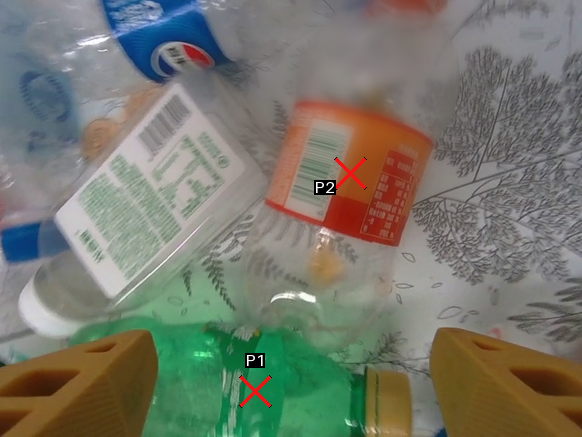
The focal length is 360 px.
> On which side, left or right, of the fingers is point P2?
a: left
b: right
b
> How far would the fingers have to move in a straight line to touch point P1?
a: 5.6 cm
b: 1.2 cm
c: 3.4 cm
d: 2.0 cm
a
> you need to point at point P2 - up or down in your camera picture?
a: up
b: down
a
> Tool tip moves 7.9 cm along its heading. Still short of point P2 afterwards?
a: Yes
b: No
b
